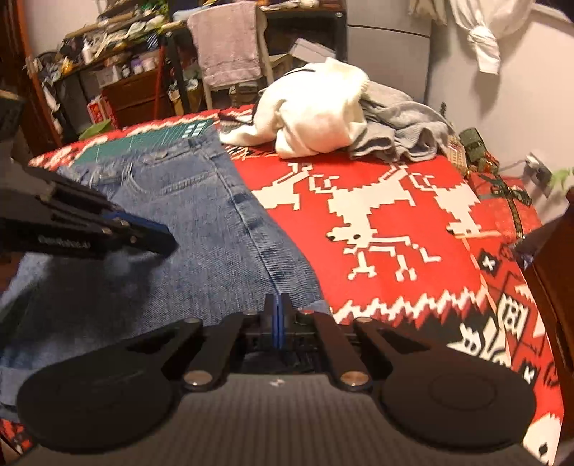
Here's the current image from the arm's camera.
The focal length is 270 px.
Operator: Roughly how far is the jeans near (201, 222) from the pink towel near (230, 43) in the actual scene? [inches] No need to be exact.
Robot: I get 40 in.
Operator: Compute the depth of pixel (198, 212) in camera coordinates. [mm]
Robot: Depth: 226 mm.
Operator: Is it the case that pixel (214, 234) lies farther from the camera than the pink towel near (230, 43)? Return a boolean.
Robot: False
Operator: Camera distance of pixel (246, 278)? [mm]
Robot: Its depth is about 179 mm.
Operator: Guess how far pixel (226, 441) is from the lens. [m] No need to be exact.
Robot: I'd say 0.04 m.
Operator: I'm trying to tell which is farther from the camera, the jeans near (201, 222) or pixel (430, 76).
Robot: Pixel (430, 76) is the more distant one.
